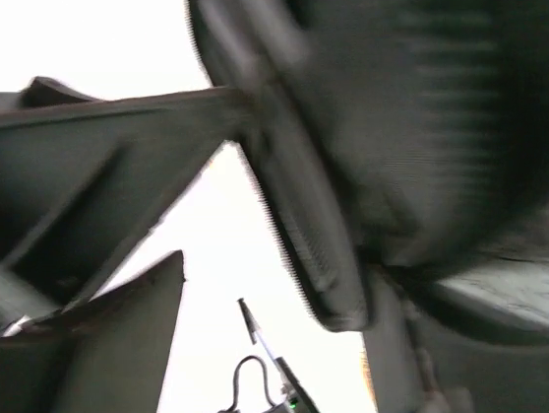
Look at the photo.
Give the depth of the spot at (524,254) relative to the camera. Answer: 8.4 centimetres
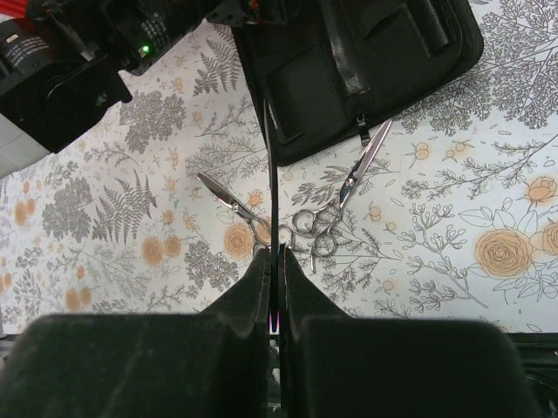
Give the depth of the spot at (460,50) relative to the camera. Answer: 25.1 centimetres
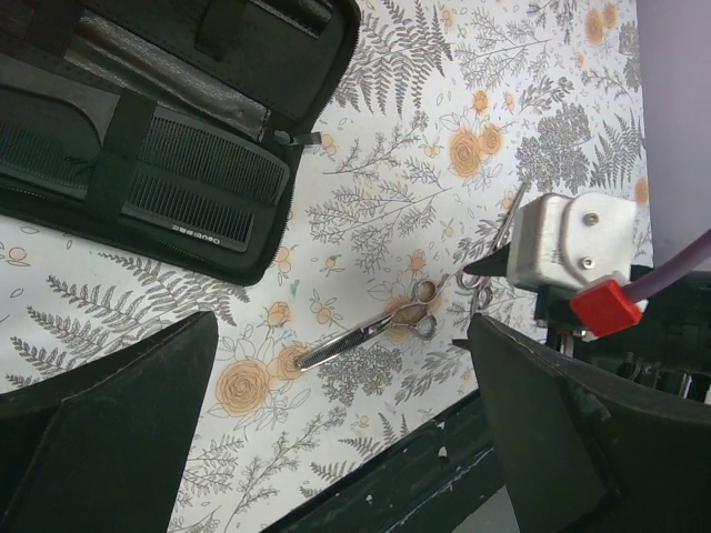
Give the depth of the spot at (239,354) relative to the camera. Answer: 30.7 centimetres
